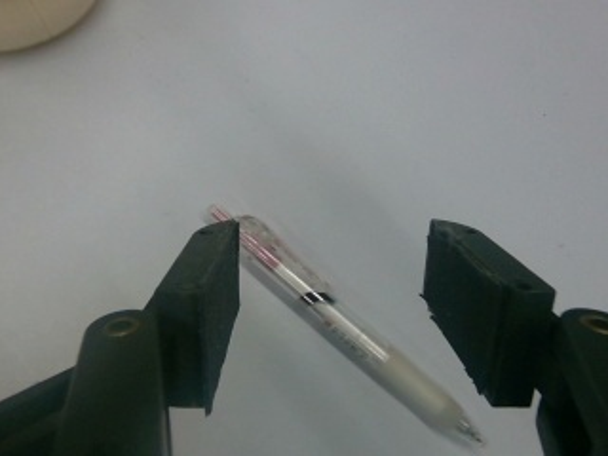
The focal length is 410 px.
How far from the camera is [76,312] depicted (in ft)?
0.522

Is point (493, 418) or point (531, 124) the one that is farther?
point (531, 124)

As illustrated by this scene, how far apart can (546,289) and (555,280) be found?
0.152 meters

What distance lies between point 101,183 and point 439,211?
153 mm

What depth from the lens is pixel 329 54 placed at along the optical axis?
21.3cm

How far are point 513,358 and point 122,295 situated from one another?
0.468 ft

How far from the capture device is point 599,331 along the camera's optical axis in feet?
0.216

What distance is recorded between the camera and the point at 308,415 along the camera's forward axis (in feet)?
0.533

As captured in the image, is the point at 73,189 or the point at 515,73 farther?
the point at 515,73

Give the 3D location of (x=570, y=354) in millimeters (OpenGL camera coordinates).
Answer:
(40, -19, -63)

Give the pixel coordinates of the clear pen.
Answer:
(341,329)

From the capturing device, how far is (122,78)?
190 mm

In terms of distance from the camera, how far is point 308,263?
18.0 cm

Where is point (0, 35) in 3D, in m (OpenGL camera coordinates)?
(-0.127, 0.081, -0.169)

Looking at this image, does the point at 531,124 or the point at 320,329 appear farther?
the point at 531,124

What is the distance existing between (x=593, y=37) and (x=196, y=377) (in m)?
0.297

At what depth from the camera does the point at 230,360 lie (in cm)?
16.4

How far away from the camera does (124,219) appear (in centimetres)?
17.2
